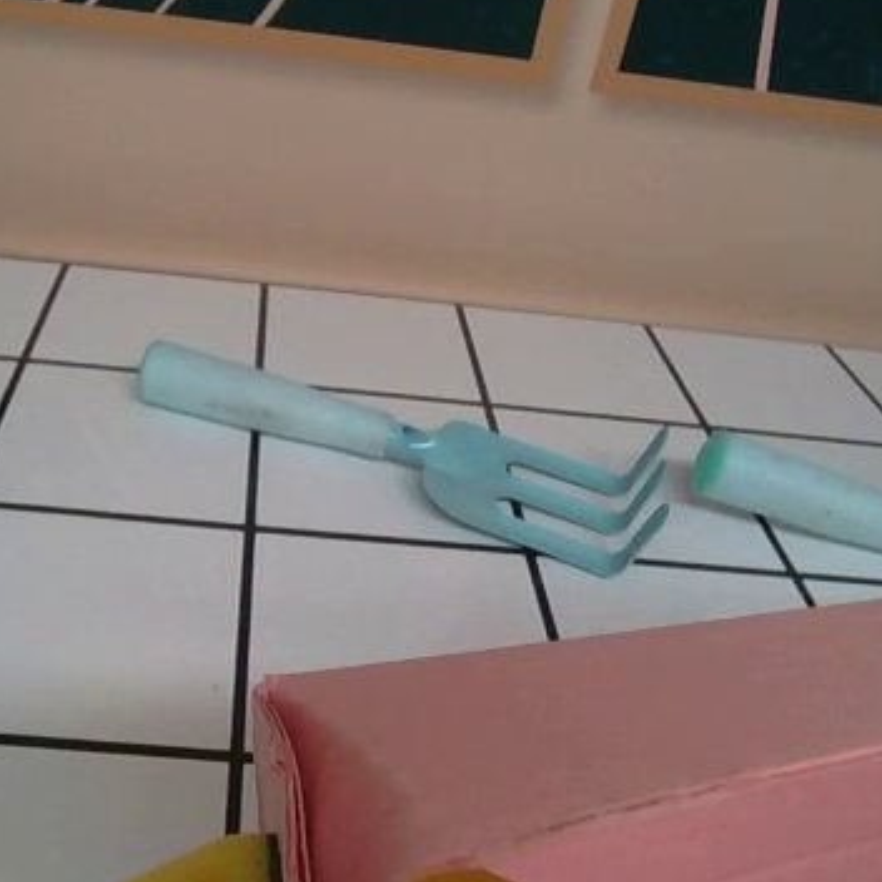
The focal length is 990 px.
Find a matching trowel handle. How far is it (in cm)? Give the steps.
Position in the image: (747, 474)
Opposite edges: (826, 538), (846, 479)
Size in the image = √((846 - 826)² + (538 - 479)²) = 62 px
Physical size ≈ 2.3 cm
Distance from the camera = focal length × physical size / size in the image = 990 × 2.3 / 62 = 36.7 cm
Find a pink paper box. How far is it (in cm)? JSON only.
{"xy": [838, 747], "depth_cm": 8.6}
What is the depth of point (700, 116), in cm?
48.8
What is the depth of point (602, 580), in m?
0.345
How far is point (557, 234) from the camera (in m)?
0.523
